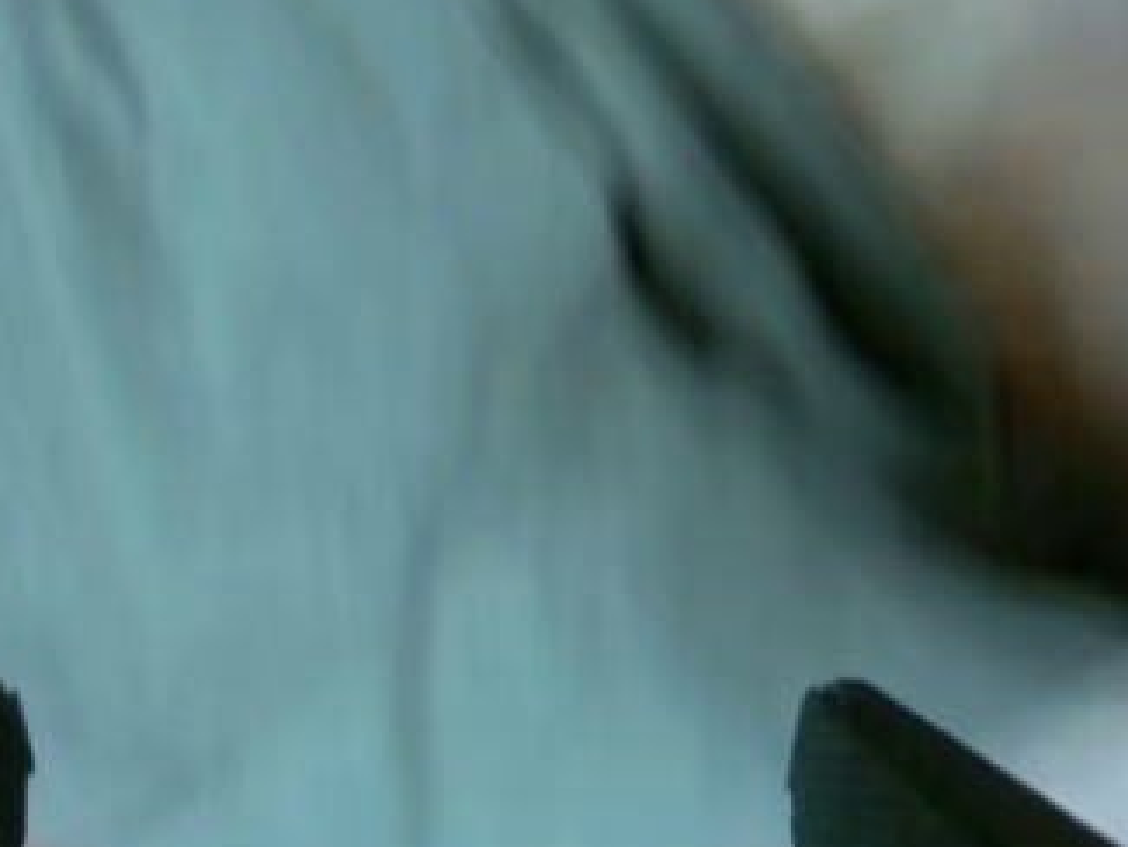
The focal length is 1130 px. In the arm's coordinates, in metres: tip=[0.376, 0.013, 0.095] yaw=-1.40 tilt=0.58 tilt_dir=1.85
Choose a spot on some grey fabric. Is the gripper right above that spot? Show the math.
Grey fabric: pixel (244, 67)
Spot straight below the gripper: (785, 285)
Gap right in the picture ≈ -0.111 m
Gap up in the picture ≈ 0.016 m
Picture right, in the arm's axes = (cos(yaw), sin(yaw)) = (cos(-1.40), sin(-1.40)) = (0.170, -0.985)
Picture up, in the arm's axes = (-sin(yaw), cos(yaw)) = (0.985, 0.170)
Move = gap right × picture right + gap up × picture up = -0.111 × (0.170, -0.985) + 0.016 × (0.985, 0.170) = (-0.003, 0.112) m
New position = tip + move = (0.376, 0.013) + (-0.003, 0.112) = (0.373, 0.125) m
Length of the move = √((-0.003)² + 0.112²) = 0.112 m
Lined up (within 0.02 m)? 0.112 ≥ 0.02, so no
